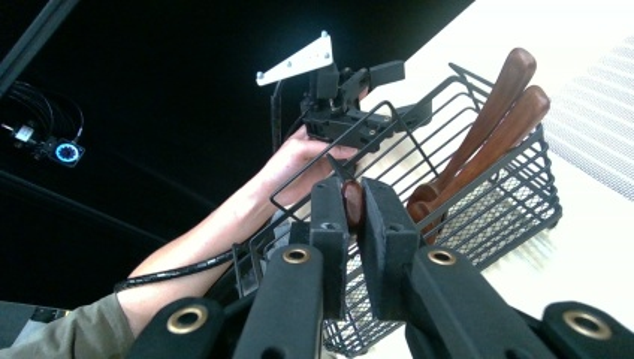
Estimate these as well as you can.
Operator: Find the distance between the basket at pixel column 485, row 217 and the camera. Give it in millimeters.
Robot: 294mm
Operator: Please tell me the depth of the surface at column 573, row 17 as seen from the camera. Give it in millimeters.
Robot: 345mm
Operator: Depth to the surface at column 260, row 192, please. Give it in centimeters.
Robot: 36.8cm
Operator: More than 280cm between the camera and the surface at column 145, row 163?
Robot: no
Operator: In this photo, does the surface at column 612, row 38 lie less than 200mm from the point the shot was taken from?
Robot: no
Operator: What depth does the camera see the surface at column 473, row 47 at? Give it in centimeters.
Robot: 41.0cm
